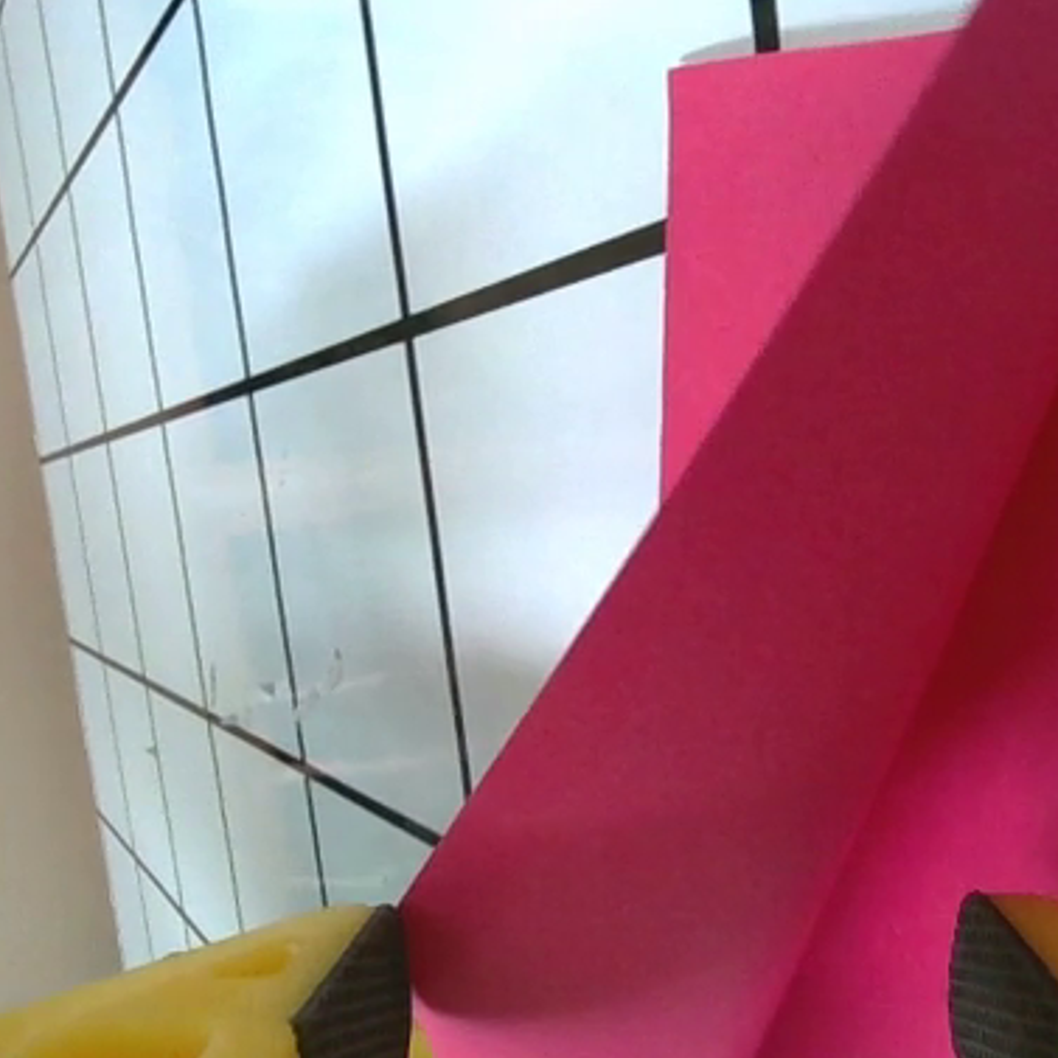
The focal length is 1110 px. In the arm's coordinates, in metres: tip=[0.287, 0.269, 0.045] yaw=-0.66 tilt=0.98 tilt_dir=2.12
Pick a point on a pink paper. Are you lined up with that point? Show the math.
Pink paper: at (610, 916)
Going straight down, the gripper lands at: (680, 957)
Gap right in the picture ≈ 0.003 m
Gap up in the picture ≈ 0.007 m
Picture right, in the arm's axes = (cos(yaw), sin(yaw)) = (cos(-0.66), sin(-0.66)) = (0.790, -0.613)
Picture up, in the arm's axes = (-sin(yaw), cos(yaw)) = (0.613, 0.790)
Move = gap right × picture right + gap up × picture up = 0.003 × (0.790, -0.613) + 0.007 × (0.613, 0.790) = (0.007, 0.004) m
Target = tip + move = (0.287, 0.269) + (0.007, 0.004) = (0.294, 0.273) m
Distance to move = √(0.007² + 0.004²) = 0.008 m
Lined up (within 0.02 m)? 0.008 < 0.02, so yes
